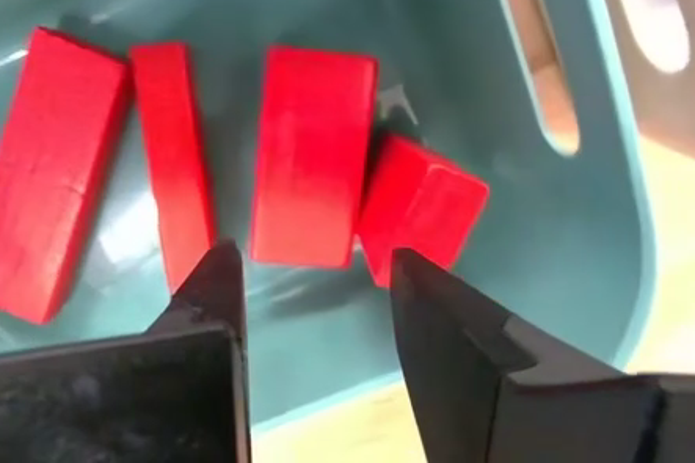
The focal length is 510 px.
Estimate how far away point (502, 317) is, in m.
0.07
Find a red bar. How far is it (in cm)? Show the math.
Location: (71, 96)
Opposite edges: (7, 311), (87, 47)
Size in pixels = √((87 − 7)² + (311 − 47)²) = 276 px
Actual size ≈ 8.7 cm
Depth = focal length × actual size ÷ size in pixels = 510 × 8.7 ÷ 276 = 16.1 cm
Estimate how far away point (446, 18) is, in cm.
14.4
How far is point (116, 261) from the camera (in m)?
0.17
